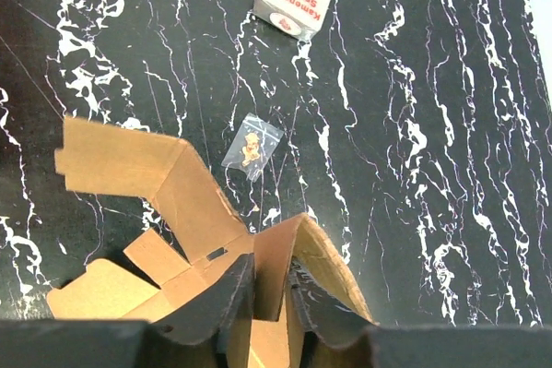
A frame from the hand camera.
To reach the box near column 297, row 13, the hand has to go right.
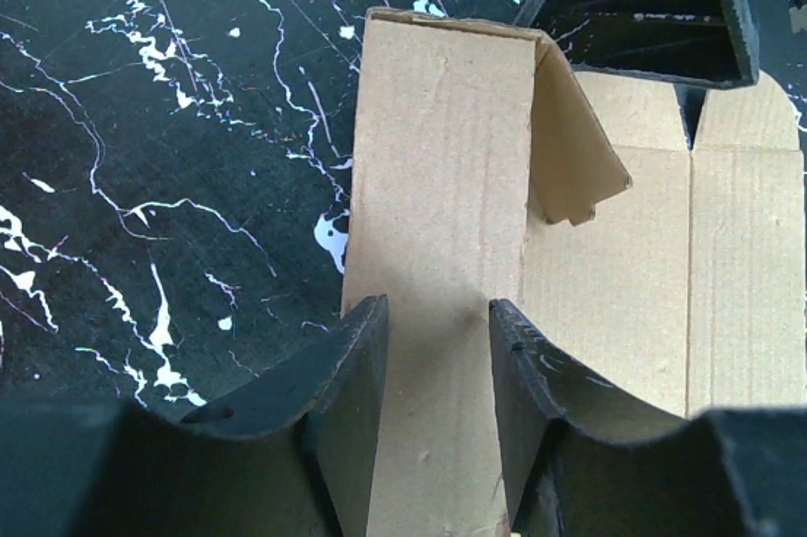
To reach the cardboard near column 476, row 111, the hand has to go right.
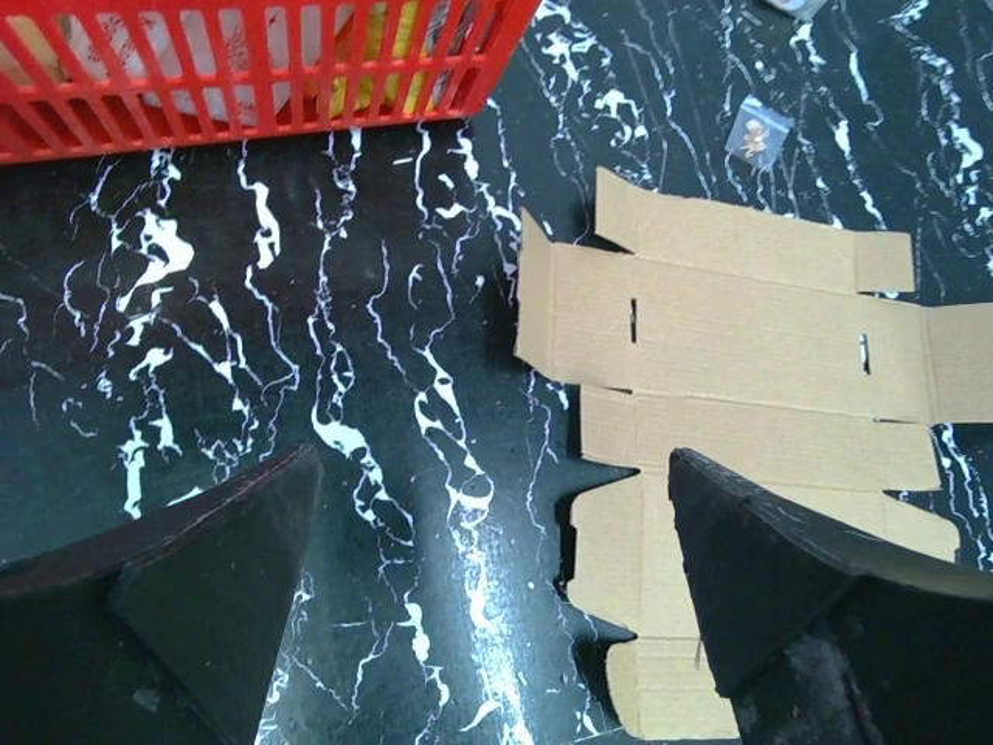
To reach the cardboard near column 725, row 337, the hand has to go right.
